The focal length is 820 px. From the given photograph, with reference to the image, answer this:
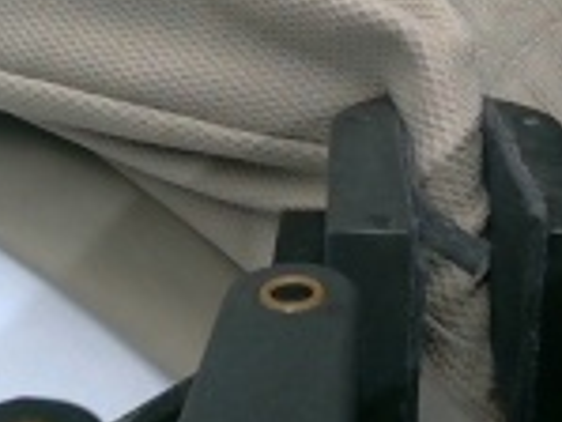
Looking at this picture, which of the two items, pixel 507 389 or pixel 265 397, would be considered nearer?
pixel 265 397

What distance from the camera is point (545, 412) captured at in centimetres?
8.0

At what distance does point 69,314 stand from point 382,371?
3.04 inches

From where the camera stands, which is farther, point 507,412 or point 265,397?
point 507,412

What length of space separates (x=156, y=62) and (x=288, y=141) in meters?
0.023

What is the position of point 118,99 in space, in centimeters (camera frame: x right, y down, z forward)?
(-2.3, -1.6, 12.1)

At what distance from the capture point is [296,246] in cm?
8.9

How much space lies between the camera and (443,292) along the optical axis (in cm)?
9.7

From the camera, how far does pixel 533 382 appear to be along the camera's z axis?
0.080 meters

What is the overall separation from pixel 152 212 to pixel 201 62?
38 millimetres

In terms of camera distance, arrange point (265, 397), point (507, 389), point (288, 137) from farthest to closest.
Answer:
1. point (288, 137)
2. point (507, 389)
3. point (265, 397)

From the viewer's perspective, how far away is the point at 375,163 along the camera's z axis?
0.306ft

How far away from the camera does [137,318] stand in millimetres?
135

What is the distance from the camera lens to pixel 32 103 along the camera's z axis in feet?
0.405

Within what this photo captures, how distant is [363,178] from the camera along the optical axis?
0.293 feet

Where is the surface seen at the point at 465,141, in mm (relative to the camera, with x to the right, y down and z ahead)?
(24, -9, 105)

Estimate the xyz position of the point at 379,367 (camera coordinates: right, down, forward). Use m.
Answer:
(0.010, 0.015, 0.080)

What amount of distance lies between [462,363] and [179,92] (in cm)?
5.4

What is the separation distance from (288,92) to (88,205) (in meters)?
0.049

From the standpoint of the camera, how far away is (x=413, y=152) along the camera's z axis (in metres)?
0.105

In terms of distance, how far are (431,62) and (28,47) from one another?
60 mm

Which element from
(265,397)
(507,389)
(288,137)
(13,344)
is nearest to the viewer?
(265,397)
